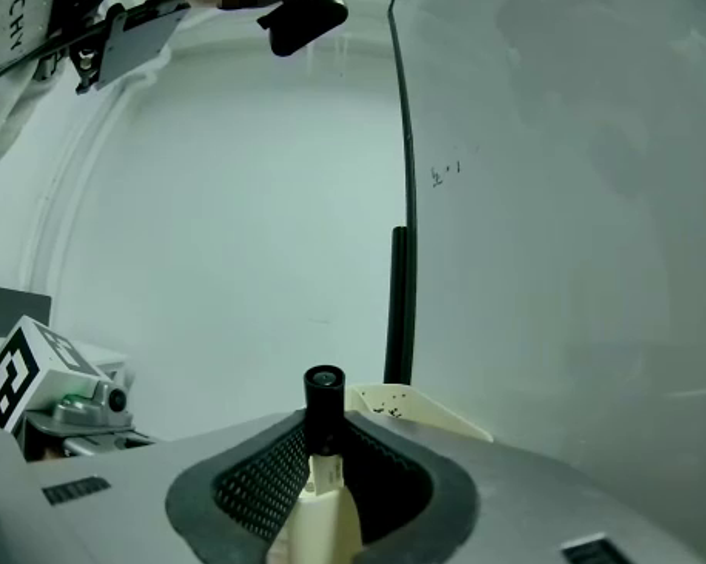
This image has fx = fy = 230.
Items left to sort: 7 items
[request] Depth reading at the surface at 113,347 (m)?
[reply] 1.05m
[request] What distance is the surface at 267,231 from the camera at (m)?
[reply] 1.37m
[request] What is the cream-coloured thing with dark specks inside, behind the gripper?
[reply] It looks like an open cream-coloured container or tray.
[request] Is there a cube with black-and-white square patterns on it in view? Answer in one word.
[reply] Yes
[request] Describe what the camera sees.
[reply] A gripper with dark, mesh-textured fingers is at the bottom of the view, with a black-topped cylindrical object between them. Behind it is a pale surface with a dark strip running along it and a cream container with dark specks inside. A white cube with black markings and some grey metal hardware are on the left.
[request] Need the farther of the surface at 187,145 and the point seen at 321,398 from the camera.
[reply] The surface at 187,145
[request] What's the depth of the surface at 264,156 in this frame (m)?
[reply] 1.44m
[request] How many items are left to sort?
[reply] There are 7 items left to sort.
